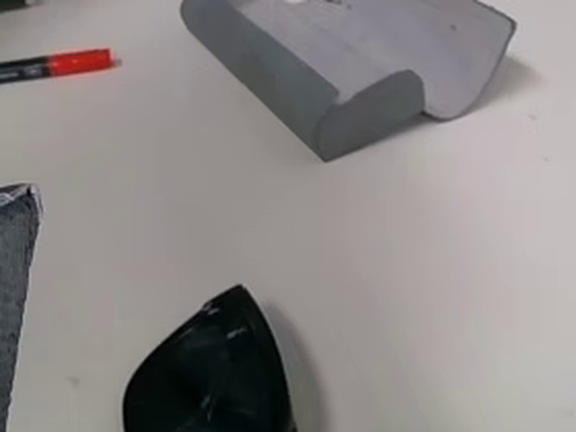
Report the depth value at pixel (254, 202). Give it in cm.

About 34.3 centimetres.

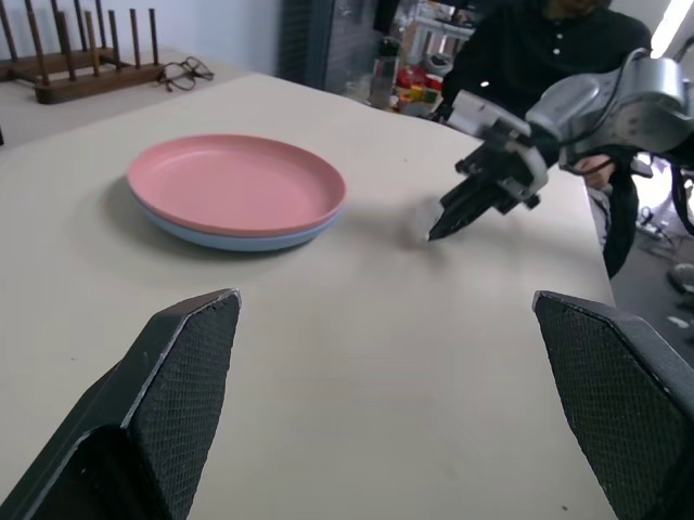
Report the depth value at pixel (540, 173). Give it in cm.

About 34.7 centimetres.

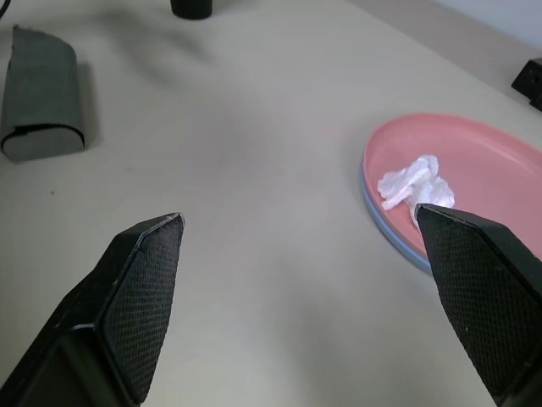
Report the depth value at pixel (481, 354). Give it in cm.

About 7.1 centimetres.

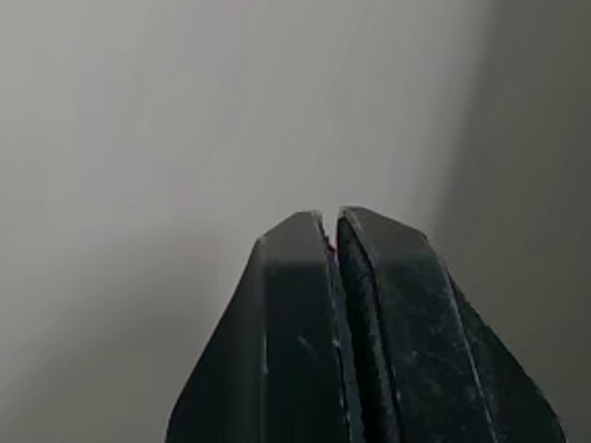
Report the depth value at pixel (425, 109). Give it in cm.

About 13.5 centimetres.

